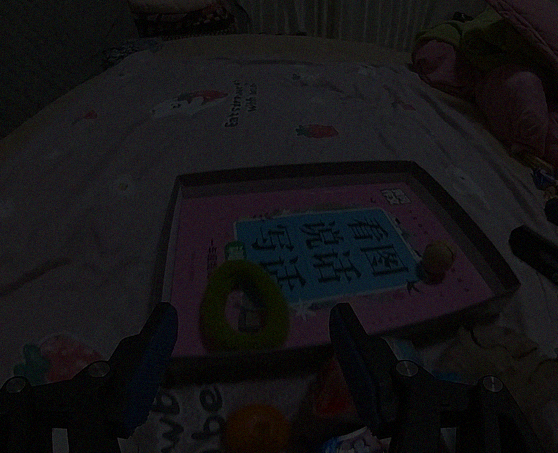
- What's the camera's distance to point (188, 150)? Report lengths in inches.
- The camera is 17 inches from point (188, 150).
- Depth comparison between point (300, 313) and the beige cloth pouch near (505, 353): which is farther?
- My answer is point (300, 313).
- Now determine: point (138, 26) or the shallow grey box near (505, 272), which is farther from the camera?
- Point (138, 26), it's more distant.
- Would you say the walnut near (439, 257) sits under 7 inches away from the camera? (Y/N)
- N
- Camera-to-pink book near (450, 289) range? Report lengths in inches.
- Somewhere near 10 inches.
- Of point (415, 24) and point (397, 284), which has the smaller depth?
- Point (397, 284) is the nearer one.
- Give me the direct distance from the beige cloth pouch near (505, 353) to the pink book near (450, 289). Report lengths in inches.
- The distance is about 4 inches.
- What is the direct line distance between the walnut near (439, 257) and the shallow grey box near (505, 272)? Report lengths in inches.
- Somewhere around 3 inches.
